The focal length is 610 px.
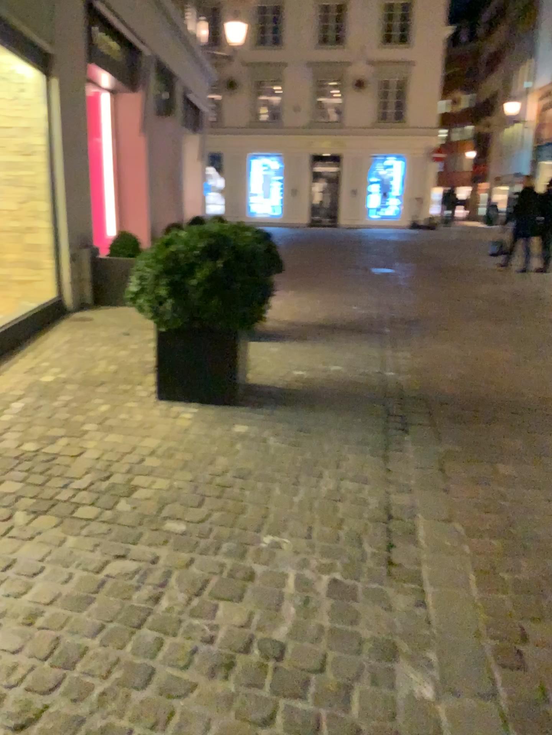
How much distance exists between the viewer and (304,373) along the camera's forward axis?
4320mm

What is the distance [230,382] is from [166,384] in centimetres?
39

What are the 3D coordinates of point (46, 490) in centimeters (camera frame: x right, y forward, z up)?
(-93, 250, -54)

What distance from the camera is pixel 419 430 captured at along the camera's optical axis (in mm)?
3371

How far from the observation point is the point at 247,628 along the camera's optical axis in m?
1.79

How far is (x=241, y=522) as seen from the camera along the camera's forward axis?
2371 millimetres

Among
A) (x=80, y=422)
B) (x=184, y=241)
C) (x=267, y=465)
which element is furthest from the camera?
(x=184, y=241)

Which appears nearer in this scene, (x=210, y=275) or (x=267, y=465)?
(x=267, y=465)

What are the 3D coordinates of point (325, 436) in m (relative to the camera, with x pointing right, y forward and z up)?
(0.27, 3.27, -0.41)

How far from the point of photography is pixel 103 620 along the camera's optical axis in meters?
1.77

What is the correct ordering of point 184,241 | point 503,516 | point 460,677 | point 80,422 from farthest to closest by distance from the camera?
point 184,241
point 80,422
point 503,516
point 460,677

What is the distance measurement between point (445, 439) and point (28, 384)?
2.51 m

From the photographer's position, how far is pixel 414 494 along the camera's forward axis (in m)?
2.68

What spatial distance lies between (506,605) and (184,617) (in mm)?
1020

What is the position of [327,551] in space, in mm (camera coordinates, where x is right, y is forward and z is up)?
(191, 2215, -693)

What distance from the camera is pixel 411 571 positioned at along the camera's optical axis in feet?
6.98

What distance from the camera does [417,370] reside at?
444 centimetres

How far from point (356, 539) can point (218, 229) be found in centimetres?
203

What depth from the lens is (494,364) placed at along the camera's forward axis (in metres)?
4.58

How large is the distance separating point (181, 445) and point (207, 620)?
1299 millimetres

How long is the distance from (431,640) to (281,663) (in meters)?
0.46

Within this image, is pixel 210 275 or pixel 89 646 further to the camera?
pixel 210 275

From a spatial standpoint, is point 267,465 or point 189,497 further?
point 267,465
